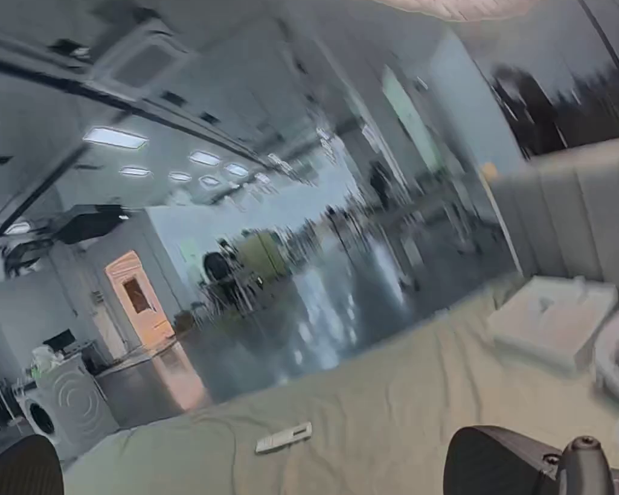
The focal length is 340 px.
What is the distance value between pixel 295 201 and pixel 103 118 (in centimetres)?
425.4

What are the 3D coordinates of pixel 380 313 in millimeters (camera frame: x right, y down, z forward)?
(649, 580, 3029)

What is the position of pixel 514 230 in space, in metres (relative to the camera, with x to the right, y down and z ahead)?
(0.697, -0.067, 1.052)

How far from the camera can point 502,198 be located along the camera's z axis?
3.423 ft

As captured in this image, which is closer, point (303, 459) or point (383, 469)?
point (383, 469)

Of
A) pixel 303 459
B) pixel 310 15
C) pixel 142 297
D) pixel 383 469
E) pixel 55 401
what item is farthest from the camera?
pixel 142 297

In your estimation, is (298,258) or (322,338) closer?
(322,338)

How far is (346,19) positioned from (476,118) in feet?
14.791

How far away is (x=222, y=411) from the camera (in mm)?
1197

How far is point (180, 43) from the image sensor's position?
3.127 m

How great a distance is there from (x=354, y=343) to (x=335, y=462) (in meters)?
2.032

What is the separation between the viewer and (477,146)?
10.325ft

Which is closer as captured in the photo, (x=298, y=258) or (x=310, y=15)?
(x=310, y=15)

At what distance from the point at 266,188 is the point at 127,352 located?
16.168ft

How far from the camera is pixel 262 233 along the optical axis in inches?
293.48

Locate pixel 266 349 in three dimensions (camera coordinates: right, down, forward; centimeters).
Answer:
(-45.9, 111.2, 363.1)

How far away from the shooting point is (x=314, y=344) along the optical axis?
308.4 cm

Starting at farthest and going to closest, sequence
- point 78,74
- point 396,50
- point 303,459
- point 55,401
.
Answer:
point 396,50 > point 78,74 > point 55,401 > point 303,459

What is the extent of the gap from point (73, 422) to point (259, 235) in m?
5.641

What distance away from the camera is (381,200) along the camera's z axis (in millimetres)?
7442

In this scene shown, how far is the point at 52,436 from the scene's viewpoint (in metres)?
2.045

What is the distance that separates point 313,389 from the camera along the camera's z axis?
1091 mm

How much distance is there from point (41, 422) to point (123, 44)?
3.631 m
